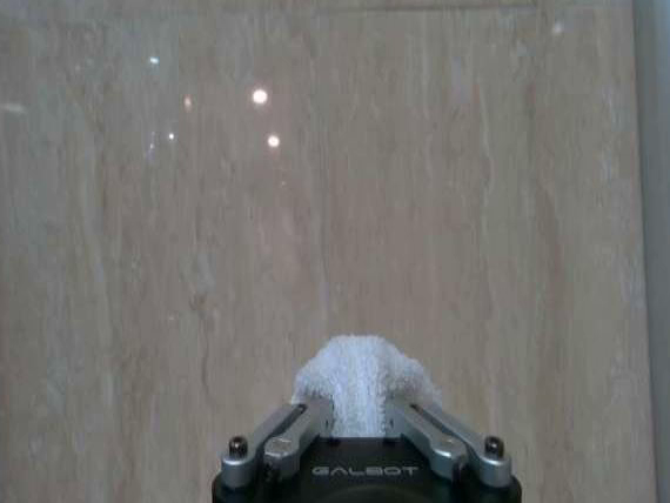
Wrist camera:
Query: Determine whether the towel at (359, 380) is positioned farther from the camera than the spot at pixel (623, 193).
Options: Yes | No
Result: No
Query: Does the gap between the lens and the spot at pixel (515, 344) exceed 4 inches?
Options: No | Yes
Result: Yes
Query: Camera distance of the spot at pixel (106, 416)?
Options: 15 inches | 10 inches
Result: 10 inches
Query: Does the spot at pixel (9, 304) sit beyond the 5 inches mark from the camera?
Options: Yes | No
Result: Yes
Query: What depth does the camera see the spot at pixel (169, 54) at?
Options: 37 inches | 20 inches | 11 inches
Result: 11 inches
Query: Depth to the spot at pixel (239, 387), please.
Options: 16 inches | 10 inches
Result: 10 inches
